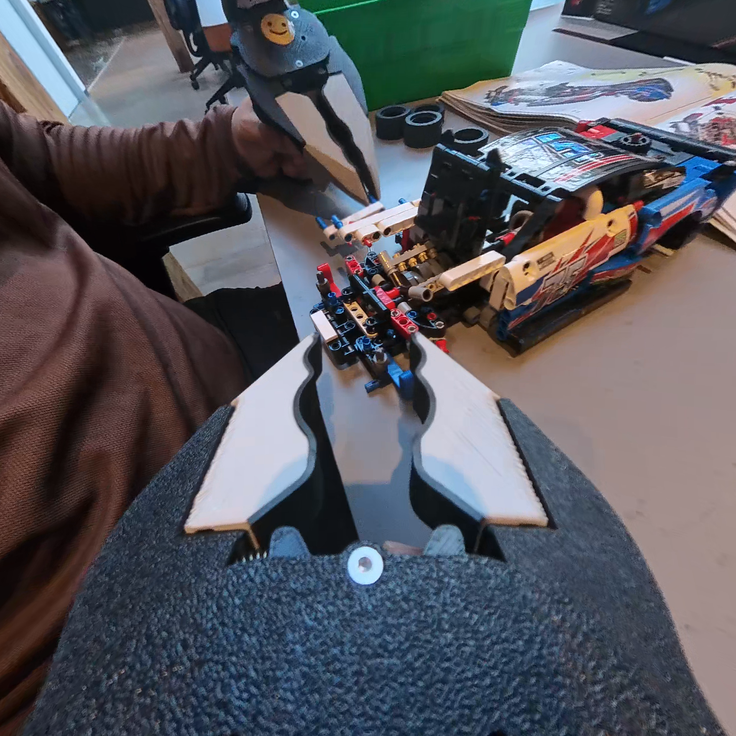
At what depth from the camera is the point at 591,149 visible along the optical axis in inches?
7.08

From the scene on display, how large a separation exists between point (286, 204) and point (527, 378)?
293 millimetres

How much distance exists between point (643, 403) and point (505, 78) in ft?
1.624

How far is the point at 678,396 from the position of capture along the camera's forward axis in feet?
0.541

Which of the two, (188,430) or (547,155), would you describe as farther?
(188,430)

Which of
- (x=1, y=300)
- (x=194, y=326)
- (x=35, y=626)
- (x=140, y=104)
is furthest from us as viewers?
(x=140, y=104)

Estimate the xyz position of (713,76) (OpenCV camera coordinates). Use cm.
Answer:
(33.2, -28.0, 29.6)

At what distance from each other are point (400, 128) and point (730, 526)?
445 mm

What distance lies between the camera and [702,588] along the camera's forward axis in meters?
0.122

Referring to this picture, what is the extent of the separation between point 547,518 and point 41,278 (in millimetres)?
281

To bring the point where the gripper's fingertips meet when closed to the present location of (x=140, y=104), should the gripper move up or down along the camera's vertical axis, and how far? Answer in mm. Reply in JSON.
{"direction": "up", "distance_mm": 2539}

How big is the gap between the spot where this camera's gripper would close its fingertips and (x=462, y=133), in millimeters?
331

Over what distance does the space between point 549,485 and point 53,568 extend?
222 millimetres

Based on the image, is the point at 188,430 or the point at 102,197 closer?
the point at 188,430

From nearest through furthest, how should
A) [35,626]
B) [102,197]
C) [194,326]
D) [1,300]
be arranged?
[35,626] → [1,300] → [194,326] → [102,197]

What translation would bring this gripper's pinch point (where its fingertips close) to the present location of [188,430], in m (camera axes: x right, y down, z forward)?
(-0.122, 0.057, 0.059)

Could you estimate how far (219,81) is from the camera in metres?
3.100

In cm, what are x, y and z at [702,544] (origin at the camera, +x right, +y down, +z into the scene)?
(14.0, 7.4, 12.9)

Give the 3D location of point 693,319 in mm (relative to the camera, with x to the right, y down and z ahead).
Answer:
(200, -30, 190)

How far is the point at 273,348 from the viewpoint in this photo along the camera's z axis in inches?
13.59

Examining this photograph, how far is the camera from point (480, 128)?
0.339 m

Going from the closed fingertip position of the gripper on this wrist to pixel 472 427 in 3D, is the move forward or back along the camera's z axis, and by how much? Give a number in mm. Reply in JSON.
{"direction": "back", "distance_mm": 68}

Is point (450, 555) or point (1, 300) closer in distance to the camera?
point (450, 555)

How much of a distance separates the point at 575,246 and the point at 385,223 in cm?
11.0

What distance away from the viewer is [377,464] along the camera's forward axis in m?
0.164

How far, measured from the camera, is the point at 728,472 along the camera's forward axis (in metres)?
0.143

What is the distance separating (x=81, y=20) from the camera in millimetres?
3927
